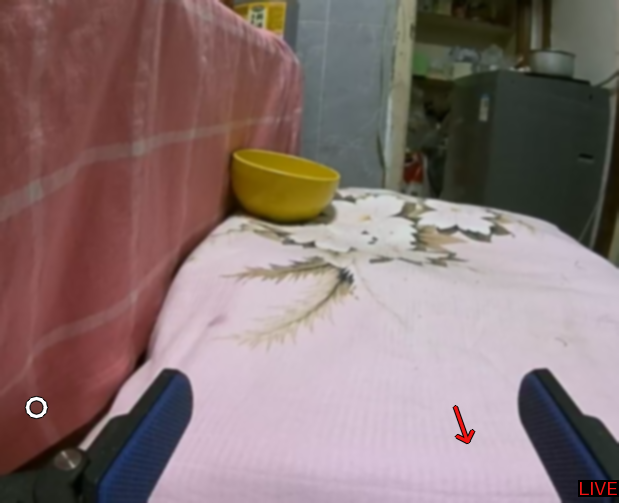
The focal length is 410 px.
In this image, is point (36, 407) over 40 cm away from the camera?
no
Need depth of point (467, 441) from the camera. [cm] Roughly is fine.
Estimated at 16 cm.
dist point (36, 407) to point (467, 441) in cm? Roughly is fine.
Straight line: 24 cm.
